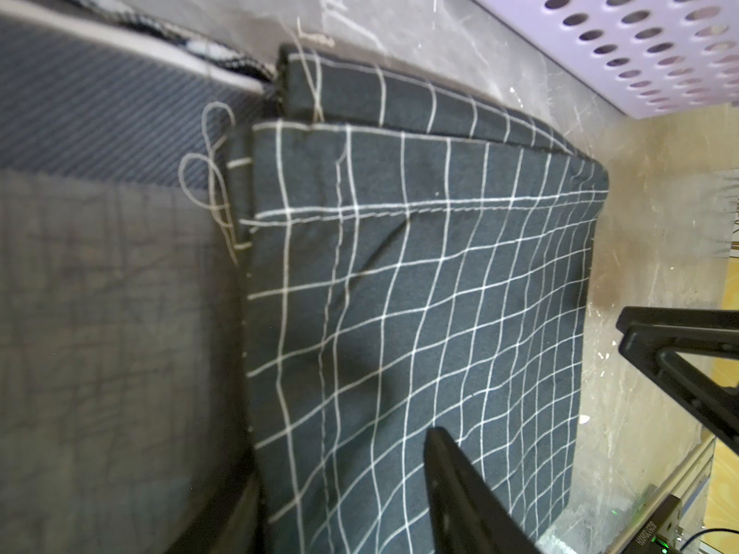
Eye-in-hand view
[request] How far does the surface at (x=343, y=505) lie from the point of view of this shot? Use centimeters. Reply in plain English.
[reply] Looking through the camera, the surface at (x=343, y=505) is about 9 centimeters away.
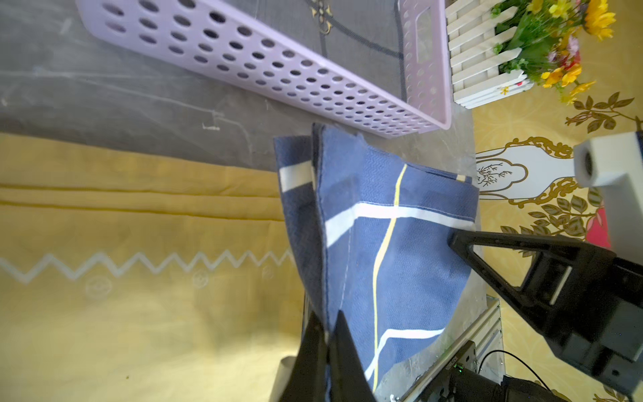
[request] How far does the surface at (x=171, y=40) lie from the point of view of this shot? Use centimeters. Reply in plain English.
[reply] Looking through the camera, the surface at (x=171, y=40) is about 14 centimeters away.
